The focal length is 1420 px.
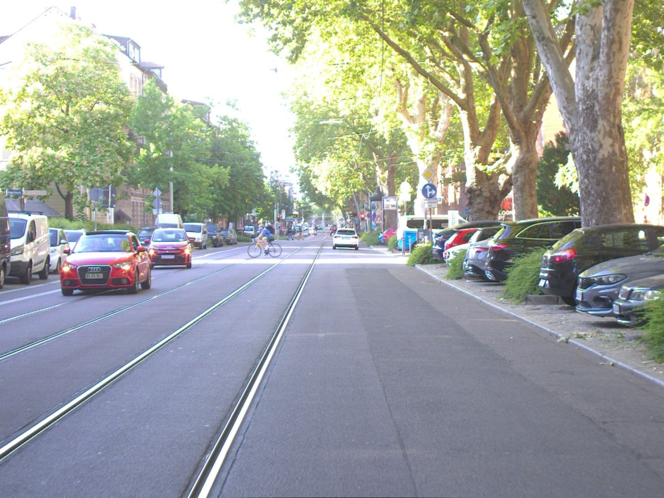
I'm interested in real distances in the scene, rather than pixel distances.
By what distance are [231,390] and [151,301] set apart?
1550 centimetres

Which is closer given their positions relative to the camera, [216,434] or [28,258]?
[216,434]

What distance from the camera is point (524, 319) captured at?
23.7m

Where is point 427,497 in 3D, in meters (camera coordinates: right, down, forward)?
(0.54, 1.38, 7.96)

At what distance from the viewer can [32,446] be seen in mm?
10084

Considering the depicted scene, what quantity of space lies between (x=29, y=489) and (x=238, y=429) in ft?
9.14

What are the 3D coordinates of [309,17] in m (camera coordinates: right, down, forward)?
(-0.74, -7.71, 47.58)

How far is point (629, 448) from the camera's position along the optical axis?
10028 mm

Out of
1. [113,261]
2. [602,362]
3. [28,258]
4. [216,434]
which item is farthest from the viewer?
[28,258]

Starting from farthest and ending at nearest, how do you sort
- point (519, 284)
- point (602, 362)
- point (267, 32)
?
point (267, 32), point (519, 284), point (602, 362)

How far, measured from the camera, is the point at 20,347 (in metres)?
17.7

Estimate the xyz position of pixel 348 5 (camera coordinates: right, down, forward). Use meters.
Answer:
(0.54, -8.06, 47.29)

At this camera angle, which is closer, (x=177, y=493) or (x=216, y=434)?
(x=177, y=493)

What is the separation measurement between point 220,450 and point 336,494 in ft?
6.32

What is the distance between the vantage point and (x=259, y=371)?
1484cm

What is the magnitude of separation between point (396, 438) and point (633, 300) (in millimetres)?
8778

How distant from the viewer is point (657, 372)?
14694 mm

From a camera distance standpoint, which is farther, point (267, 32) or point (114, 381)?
point (267, 32)

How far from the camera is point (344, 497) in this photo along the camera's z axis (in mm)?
8029

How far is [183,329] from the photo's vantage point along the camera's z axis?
822 inches

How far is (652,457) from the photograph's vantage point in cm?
960

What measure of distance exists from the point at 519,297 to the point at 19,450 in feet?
68.0

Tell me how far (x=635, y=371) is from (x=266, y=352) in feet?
14.5
